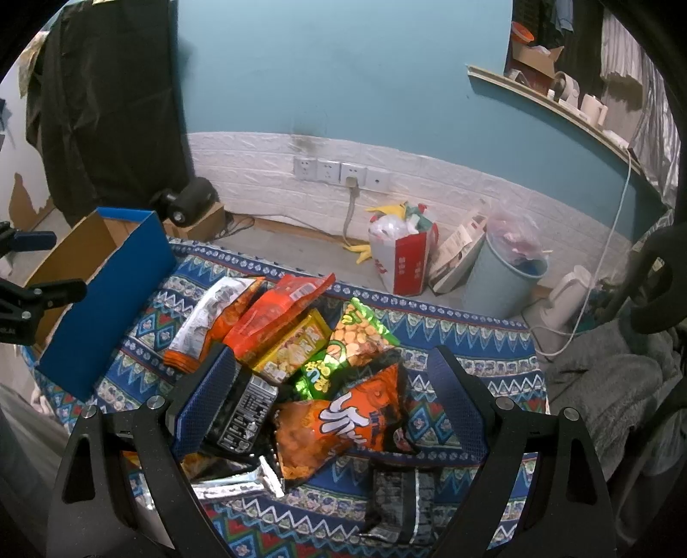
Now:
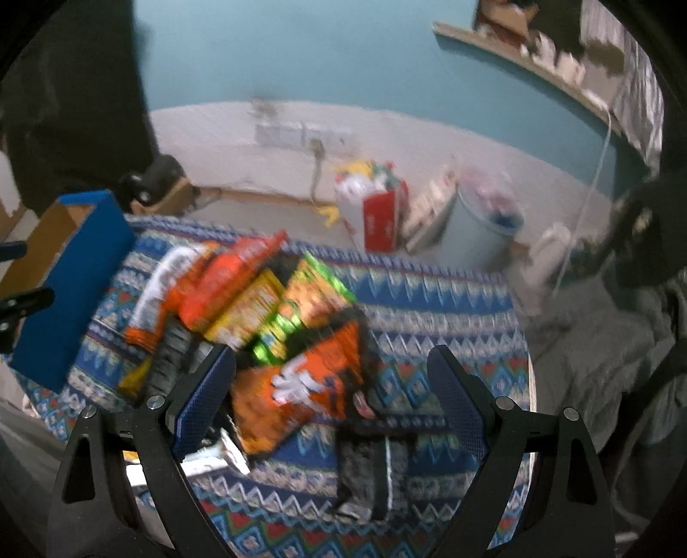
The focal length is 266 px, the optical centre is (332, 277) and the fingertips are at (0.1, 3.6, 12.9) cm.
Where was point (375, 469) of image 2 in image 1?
[405, 497]
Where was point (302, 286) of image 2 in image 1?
[349, 328]
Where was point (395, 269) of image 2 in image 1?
[430, 313]
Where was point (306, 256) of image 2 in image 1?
[352, 299]
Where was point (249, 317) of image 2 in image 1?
[295, 353]
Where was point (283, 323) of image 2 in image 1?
[329, 361]
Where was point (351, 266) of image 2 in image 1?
[389, 309]
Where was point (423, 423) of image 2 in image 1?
[448, 456]
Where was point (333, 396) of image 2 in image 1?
[375, 431]
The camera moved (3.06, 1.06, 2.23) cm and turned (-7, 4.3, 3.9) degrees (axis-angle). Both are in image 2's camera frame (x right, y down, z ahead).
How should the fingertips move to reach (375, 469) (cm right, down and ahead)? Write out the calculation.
In image 1: (405, 497)
Lens distortion: too large to triangulate
Depth by eye ≈ 19.4 cm
Right of the camera ≈ 4.0 cm
Down from the camera ≈ 17.6 cm
Offset = (right, down, depth) − fingertips = (4.0, 17.6, 19.4) − (0.1, 3.6, 12.9) = (3.9, 14.0, 6.5) cm
Between the fingers? no
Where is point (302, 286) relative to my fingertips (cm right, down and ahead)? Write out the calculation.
In image 1: (349, 328)
Lens distortion: small
Corrected for the turn = (349, 328) rotated by (7, -4.3, -3.9) degrees = (331, 294)
Disparity in x = 331 − 302 = 29 px
Pixels from centre = 331 − 332 = -1 px
Depth = (focal length × move right − pixels from centre × move ahead) / disparity = (266 × 3.06 − (-1) × 2.23) / 29 = (813.96 − (-2.23)) / 29 = 816.19 / 29 = 28.1 cm
Right of the camera = (x − centre x) × depth / focal length = (302 − 332) × 28.1 / 266 = -3.2 cm
Down from the camera = (y − centre y) × depth / focal length = (286 − 277) × 28.1 / 266 = 1.0 cm
Offset = (right, down, depth) − fingertips = (-3.2, 1.0, 28.1) − (0.1, 3.6, 12.9) = (-3.3, -2.6, 15.2) cm
Between the fingers? no
